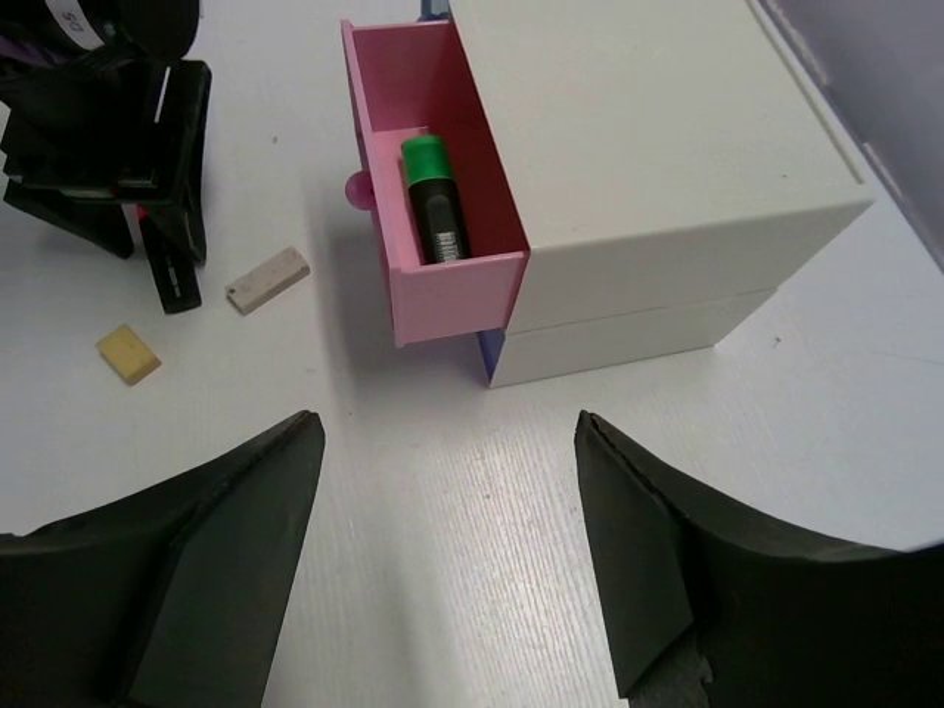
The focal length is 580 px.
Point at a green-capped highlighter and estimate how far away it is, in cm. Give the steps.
Position in the image: (434, 192)
Endpoints: (412, 203), (457, 194)
Size in the image = sqrt((457 - 412)^2 + (203 - 194)^2) = 46 px
Physical size ≈ 2.5 cm
Depth = focal length * physical size / size in the image = 580 * 2.5 / 46 = 31.5 cm
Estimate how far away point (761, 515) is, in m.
0.086
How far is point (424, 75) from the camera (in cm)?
32.1
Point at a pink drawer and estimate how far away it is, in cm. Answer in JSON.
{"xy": [407, 70], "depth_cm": 31.6}
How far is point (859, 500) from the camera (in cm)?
37.6
